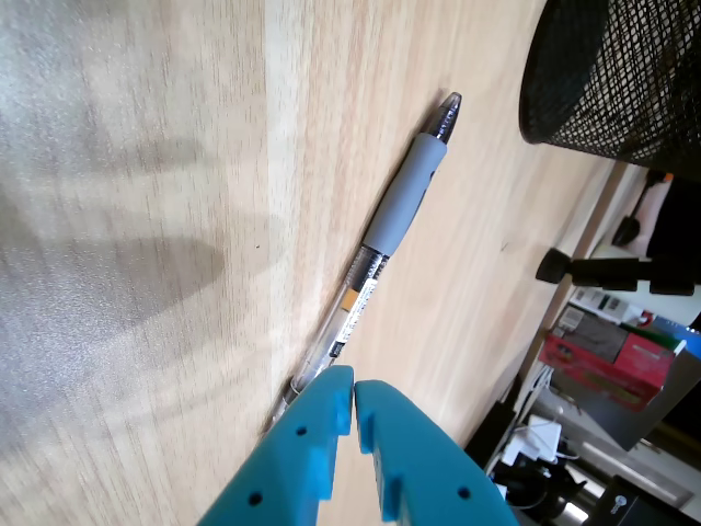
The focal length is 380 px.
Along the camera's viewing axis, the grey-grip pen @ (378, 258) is 32.3 cm out.
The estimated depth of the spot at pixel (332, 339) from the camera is 32.7 cm.
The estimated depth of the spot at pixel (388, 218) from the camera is 31.2 cm.
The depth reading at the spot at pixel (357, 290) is 32.5 cm.
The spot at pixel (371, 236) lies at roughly 31.8 cm from the camera.
